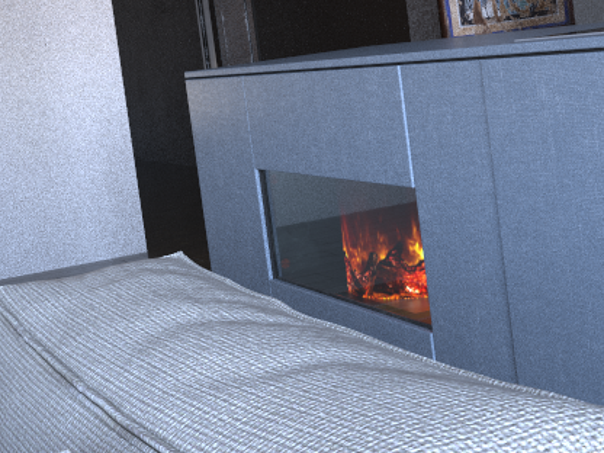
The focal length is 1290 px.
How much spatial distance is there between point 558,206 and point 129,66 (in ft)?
30.9

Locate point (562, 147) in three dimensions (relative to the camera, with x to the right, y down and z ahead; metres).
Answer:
(0.42, -0.13, 2.09)

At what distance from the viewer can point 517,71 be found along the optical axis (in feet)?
7.10

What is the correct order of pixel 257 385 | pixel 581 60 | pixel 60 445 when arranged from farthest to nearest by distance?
pixel 581 60 > pixel 60 445 > pixel 257 385

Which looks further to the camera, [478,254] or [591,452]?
[478,254]

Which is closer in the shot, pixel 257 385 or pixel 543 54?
pixel 257 385

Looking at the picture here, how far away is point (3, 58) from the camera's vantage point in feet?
18.6

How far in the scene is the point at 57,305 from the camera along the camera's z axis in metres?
1.39

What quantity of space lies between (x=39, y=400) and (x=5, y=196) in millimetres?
4678

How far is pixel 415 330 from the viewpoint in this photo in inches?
106

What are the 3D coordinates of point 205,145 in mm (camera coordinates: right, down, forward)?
(-281, -235, 3730)

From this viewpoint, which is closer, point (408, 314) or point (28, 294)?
point (28, 294)

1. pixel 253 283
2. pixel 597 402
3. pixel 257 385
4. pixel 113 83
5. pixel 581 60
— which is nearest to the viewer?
pixel 257 385

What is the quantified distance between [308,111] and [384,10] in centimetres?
379

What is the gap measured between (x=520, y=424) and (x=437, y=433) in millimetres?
48

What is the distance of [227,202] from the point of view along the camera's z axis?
364 centimetres

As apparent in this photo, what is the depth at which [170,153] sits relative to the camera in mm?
10560

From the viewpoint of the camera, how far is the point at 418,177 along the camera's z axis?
2.56 metres

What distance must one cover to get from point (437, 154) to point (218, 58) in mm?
1684

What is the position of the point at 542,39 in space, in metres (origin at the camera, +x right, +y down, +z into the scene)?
(0.40, -0.31, 2.15)

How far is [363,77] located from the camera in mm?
2700

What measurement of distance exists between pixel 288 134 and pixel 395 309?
57 centimetres

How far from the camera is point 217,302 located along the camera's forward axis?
1.26 m
